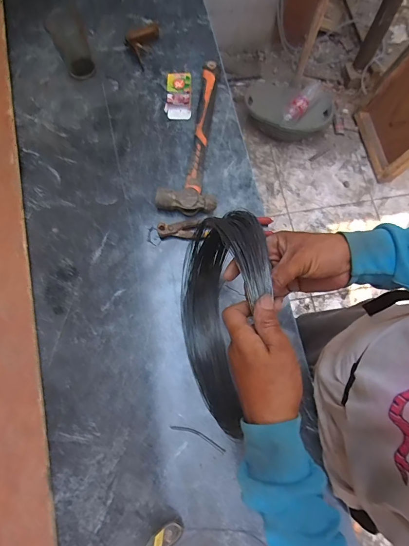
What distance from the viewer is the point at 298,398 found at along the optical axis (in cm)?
29.5

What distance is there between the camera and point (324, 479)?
0.306 metres

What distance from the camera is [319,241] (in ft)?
1.202

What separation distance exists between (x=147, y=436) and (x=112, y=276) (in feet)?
0.950

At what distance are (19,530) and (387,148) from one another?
69.45 inches

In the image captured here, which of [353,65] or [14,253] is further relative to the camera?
[353,65]

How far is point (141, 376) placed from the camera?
0.593 metres

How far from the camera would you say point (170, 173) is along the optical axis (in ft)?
2.307

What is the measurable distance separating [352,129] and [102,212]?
1430mm

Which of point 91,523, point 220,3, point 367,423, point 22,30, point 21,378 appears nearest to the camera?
point 367,423

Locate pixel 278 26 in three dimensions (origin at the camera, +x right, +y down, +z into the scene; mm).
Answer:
(346, -1148, 1577)

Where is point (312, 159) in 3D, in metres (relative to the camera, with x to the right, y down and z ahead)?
(0.508, -0.531, 1.589)

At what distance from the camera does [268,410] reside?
29.2 centimetres

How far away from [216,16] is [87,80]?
3.770 ft

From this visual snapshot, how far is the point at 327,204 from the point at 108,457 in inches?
53.37

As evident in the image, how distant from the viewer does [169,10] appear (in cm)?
81.8

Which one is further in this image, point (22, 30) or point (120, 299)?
point (22, 30)

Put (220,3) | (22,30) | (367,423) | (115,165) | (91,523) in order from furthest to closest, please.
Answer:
(220,3)
(22,30)
(115,165)
(91,523)
(367,423)

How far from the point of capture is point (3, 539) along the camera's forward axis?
51.9cm

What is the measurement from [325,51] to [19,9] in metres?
1.485

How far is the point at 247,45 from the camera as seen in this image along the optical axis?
5.616 feet

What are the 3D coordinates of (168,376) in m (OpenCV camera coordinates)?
(-0.063, 0.181, 0.593)

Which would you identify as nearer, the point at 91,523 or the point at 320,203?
the point at 91,523
